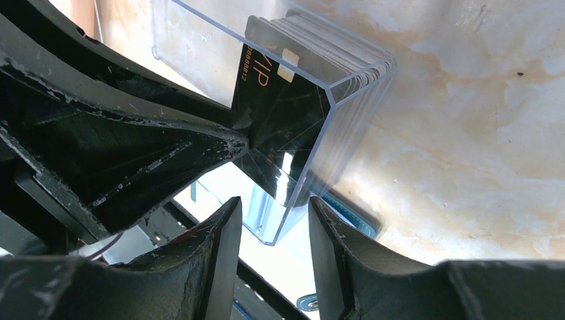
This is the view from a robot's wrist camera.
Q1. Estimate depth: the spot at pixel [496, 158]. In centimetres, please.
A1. Its depth is about 12.3cm.

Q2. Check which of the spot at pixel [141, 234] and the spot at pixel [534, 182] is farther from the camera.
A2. That would be the spot at pixel [141, 234].

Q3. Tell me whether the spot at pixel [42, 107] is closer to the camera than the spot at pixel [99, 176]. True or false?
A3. true

